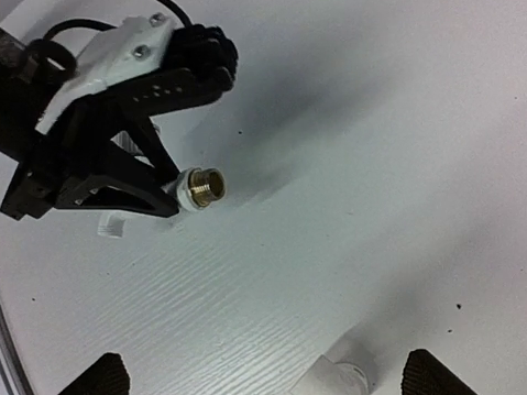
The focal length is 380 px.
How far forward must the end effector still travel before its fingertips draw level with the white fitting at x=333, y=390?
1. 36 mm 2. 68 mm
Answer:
2. 68 mm
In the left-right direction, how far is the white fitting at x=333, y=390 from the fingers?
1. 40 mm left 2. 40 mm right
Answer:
2. 40 mm right
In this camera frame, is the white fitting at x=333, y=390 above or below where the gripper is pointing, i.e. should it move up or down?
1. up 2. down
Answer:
2. down
